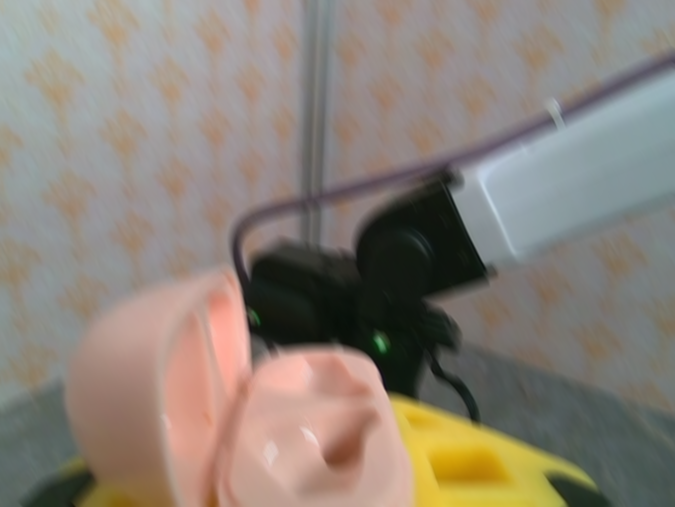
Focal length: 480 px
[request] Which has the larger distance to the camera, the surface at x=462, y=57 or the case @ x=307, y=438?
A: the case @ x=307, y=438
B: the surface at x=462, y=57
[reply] B: the surface at x=462, y=57
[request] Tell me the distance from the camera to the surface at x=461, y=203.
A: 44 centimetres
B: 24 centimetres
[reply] B: 24 centimetres
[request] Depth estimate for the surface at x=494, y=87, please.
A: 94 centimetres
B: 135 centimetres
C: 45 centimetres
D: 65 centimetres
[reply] D: 65 centimetres
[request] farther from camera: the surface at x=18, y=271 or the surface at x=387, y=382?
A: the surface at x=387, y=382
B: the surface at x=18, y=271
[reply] B: the surface at x=18, y=271
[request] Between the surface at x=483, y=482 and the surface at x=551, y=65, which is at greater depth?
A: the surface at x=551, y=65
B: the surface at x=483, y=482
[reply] A: the surface at x=551, y=65
